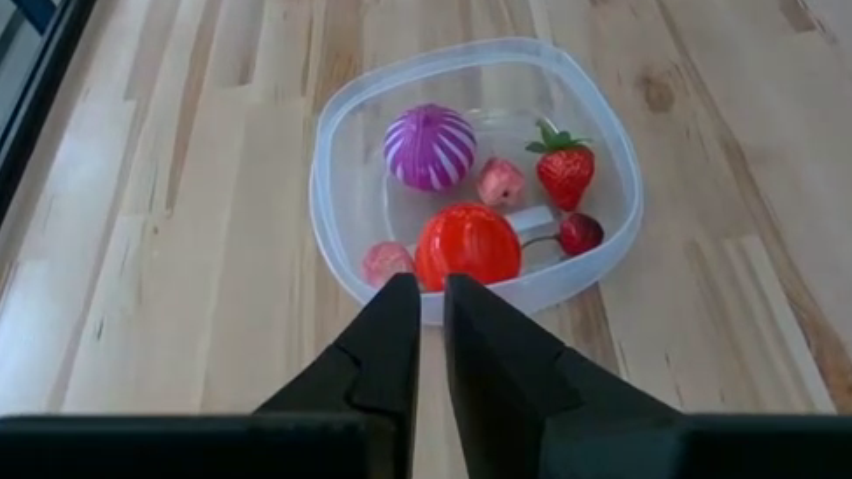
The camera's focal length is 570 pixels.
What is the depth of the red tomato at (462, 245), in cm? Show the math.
Physical size ≈ 5.3 cm
Edge pixels: (416, 252), (517, 238)
Size in the image = sqrt((517 - 416)^2 + (252 - 238)^2) = 102 px
Depth = focal length * physical size / size in the image = 570 * 5.3 / 102 = 29.6 cm
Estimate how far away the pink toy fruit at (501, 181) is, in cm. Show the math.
Physical size ≈ 2.7 cm
Edge pixels: (501, 159), (501, 205)
Size in the image = 205 - 159 = 46 px
Depth = focal length * physical size / size in the image = 570 * 2.7 / 46 = 33.5 cm
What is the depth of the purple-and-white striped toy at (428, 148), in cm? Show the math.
Physical size ≈ 5.3 cm
Edge pixels: (399, 178), (461, 116)
Size in the image = sqrt((461 - 399)^2 + (178 - 116)^2) = 88 px
Depth = focal length * physical size / size in the image = 570 * 5.3 / 88 = 34.3 cm
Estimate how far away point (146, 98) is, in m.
0.47
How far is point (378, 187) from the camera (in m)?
0.37
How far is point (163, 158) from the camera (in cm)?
42.5
